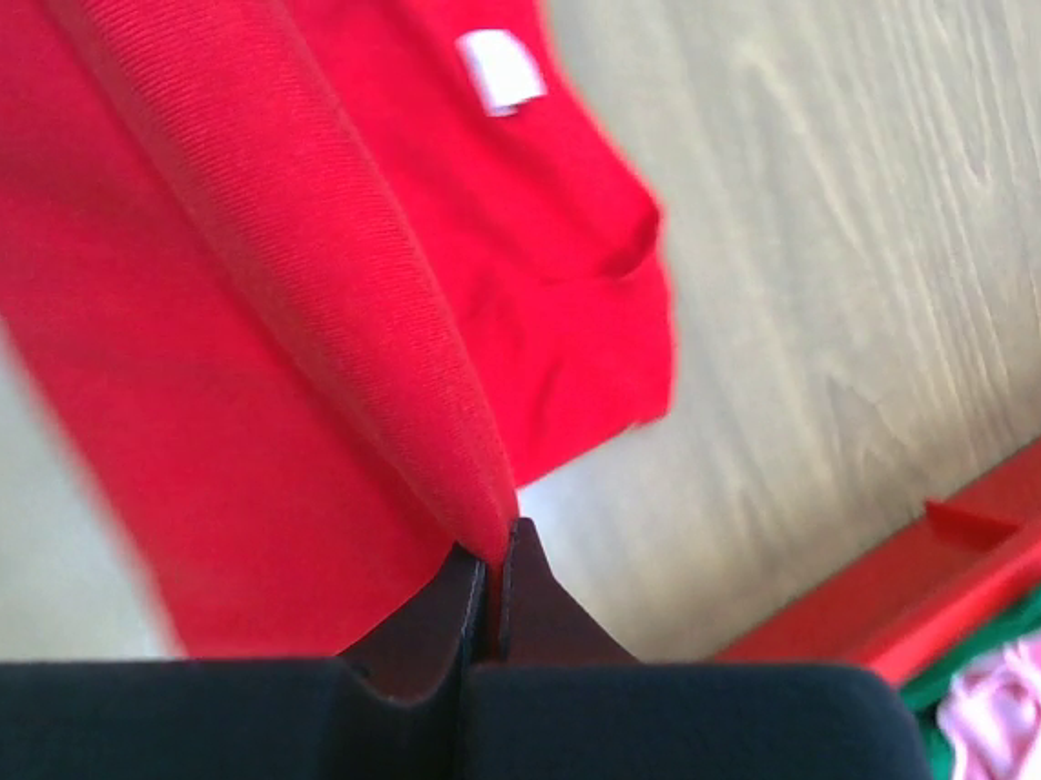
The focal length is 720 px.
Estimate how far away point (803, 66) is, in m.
0.287
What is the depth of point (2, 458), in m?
0.229
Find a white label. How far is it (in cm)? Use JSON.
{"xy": [502, 68], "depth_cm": 24.9}
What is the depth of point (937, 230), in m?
0.317
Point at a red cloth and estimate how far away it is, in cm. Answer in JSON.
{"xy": [401, 332], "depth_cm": 12.3}
